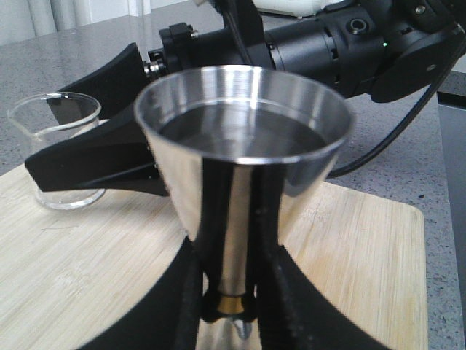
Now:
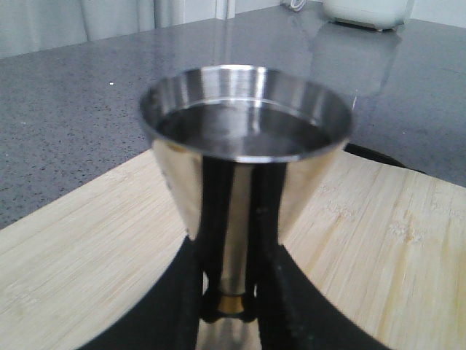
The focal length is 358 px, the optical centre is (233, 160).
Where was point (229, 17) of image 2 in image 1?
[145, 13]
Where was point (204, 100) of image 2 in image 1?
moved
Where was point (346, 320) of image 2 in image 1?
on the gripper
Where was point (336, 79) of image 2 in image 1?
hidden
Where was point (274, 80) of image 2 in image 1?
moved
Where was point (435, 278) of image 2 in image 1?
hidden
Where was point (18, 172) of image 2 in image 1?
out of view
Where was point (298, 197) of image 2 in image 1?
moved
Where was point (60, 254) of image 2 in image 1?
out of view
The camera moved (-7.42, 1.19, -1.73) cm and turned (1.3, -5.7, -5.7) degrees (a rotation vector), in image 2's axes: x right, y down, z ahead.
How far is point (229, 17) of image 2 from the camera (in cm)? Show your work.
Match in image 1: (145, 13)
Lens distortion: small
Without the rotation = (145, 13) rotated by (-1.3, 5.7, 5.7) degrees = (197, 19)
Parallax in x = 197 − 229 = -32 px
Pixels from centre = 197 − 233 = -36 px
Depth = (focal length × move right − pixels from centre × move ahead) / parallax = (358 × (-7.42) − (-36) × (-1.73)) / (-32) = (-2656.36 − 62.28) / (-32) = -2718.64 / (-32) = 85.0 cm
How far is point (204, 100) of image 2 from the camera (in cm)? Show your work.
Match in image 1: it moved, so can't triangulate
Depth by eye ≈ 10.1 cm
